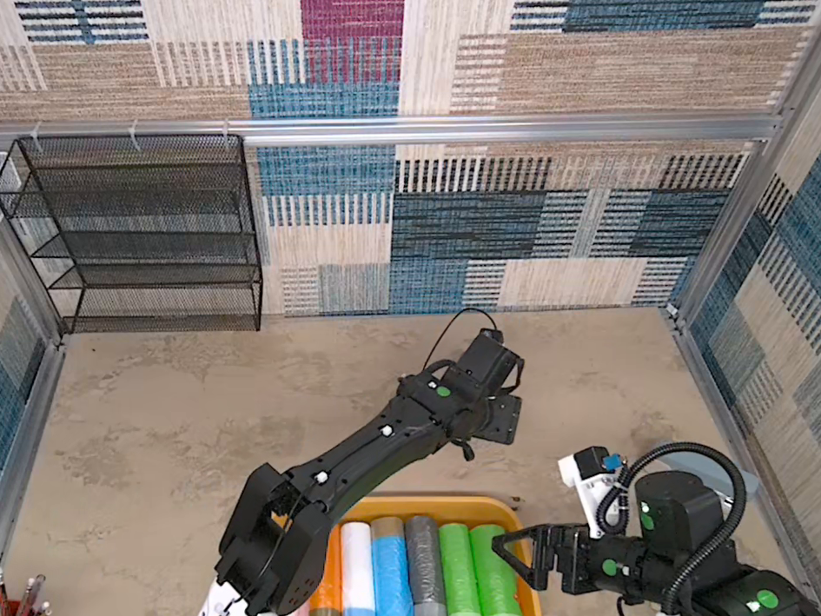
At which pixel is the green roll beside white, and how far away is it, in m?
(464, 610), 0.806 m
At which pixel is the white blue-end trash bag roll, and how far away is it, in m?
(357, 549), 0.862 m
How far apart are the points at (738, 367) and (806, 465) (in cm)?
21.6
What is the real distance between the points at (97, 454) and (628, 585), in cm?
79.4
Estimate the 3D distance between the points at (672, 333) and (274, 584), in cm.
94.4
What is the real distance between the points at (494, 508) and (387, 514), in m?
0.146
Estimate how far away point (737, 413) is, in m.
1.129
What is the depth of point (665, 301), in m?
1.258
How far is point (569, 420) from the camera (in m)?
1.093
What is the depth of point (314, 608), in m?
0.812
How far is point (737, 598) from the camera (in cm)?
53.6
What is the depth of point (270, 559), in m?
0.629
